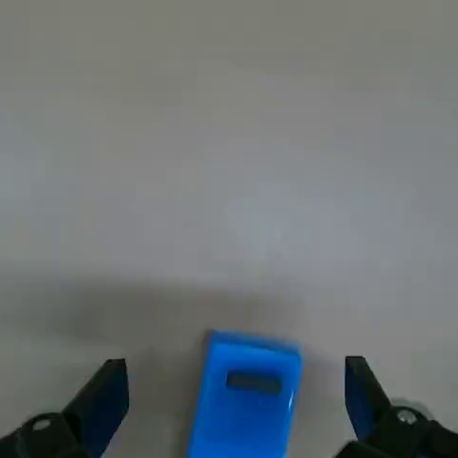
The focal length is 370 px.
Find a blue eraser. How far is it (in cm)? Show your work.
Location: (251, 381)
Endpoints: (199, 392), (293, 410)
Size in pixels = √((293 - 199)² + (410 - 392)²) = 96 px
Real size ≈ 5.0 cm
Distance from the camera = focal length × real size / size in pixels = 370 × 5.0 / 96 = 19.3 cm
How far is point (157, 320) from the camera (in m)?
0.229
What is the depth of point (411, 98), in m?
0.252
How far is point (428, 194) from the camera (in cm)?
24.7
